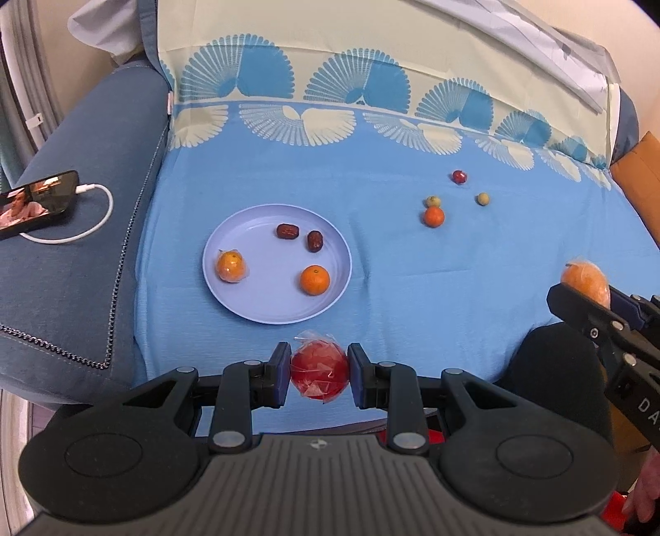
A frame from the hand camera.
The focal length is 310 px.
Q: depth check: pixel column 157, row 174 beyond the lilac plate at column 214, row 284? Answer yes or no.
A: yes
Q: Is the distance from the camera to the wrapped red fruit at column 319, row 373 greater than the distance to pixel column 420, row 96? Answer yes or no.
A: no
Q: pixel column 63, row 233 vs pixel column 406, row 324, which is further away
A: pixel column 406, row 324
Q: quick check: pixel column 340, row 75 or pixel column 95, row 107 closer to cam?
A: pixel column 95, row 107
